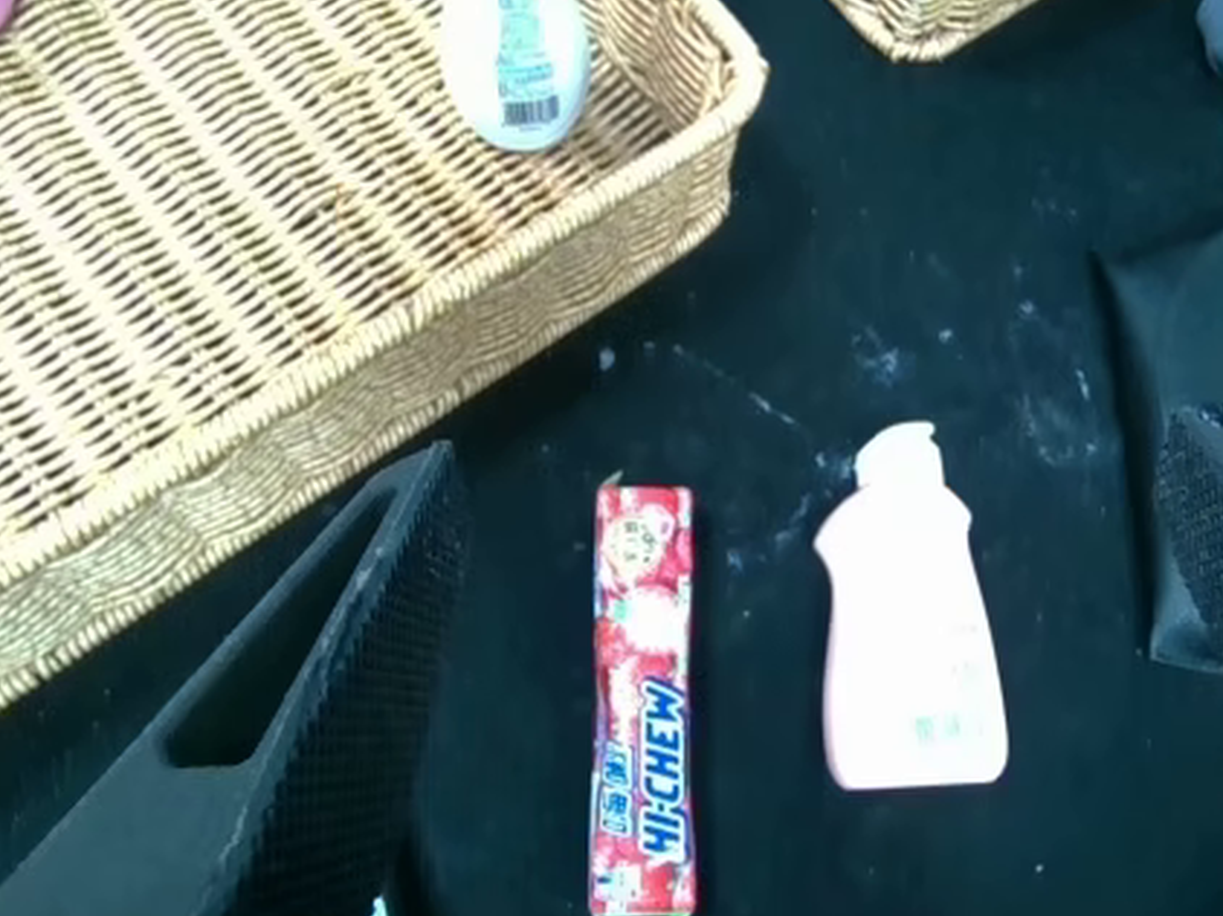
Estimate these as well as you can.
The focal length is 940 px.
The width across the pink bottle seen at column 911, row 665 works out to 4.6 centimeters.
The actual length of the pink bottle seen at column 911, row 665 is close to 11.3 centimeters.
Measured from the camera, the red HI-CHEW stick is 26.3 centimeters away.
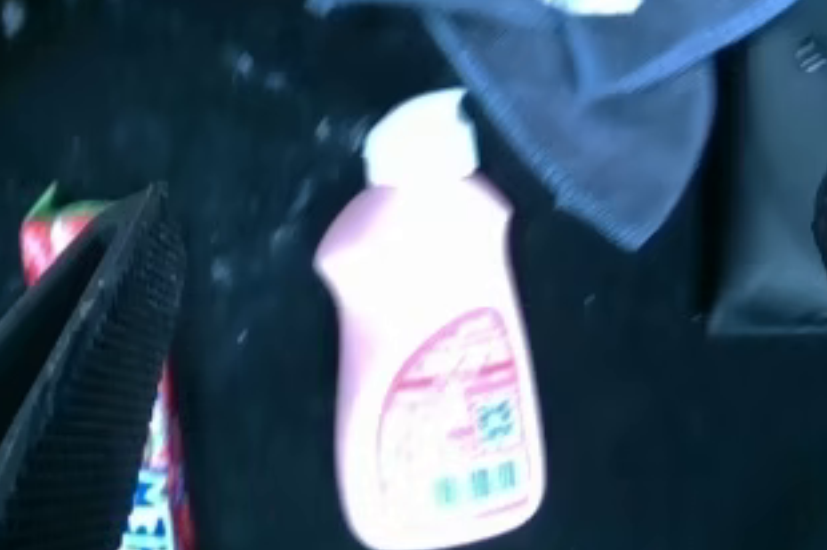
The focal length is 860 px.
The width across the small pink bottle works out to 4.6 centimeters.
The actual length of the small pink bottle is close to 11.1 centimeters.
Measured from the camera, the small pink bottle is 21.8 centimeters away.
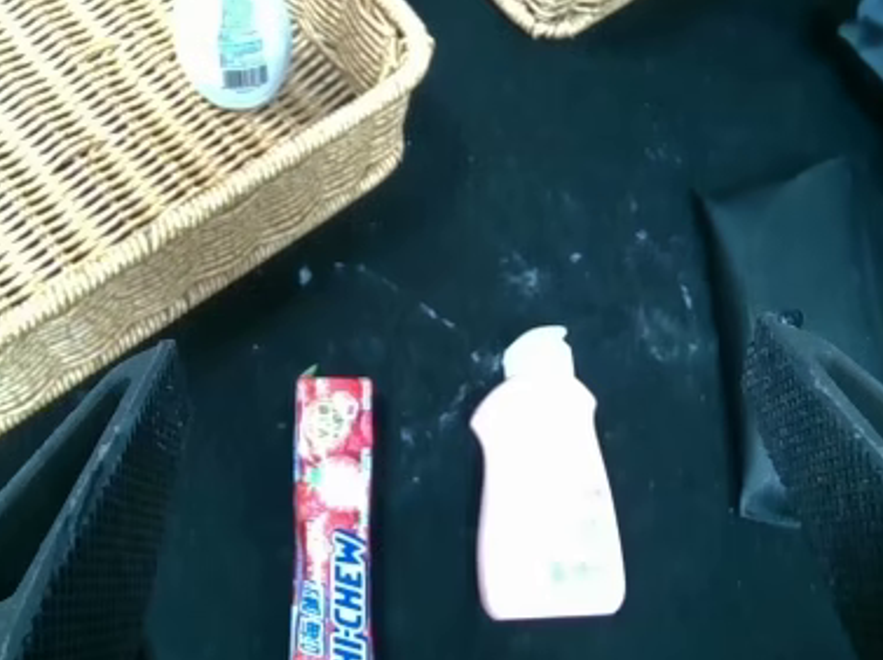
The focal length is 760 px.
Measured from the camera, the pink bottle seen at column 551, row 574 is 27.4 centimeters away.
